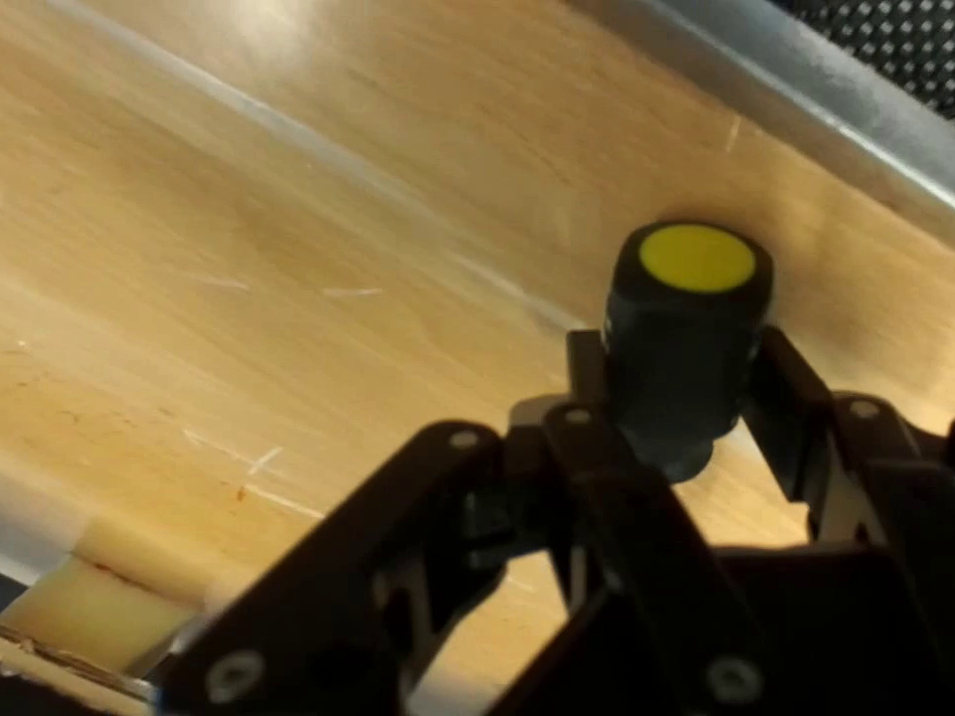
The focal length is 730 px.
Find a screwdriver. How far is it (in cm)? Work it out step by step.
Pixel: (695, 261)
Edge pixels: (605, 329), (750, 368)
Span in the image = sqrt((750 - 605)**2 + (368 - 329)**2) = 150 px
Actual span ~ 3.0 cm
Depth = focal length * actual span / span in the image = 730 * 3.0 / 150 = 14.6 cm
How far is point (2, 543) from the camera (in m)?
0.388
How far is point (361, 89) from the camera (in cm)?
14.9
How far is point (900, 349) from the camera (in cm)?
15.8
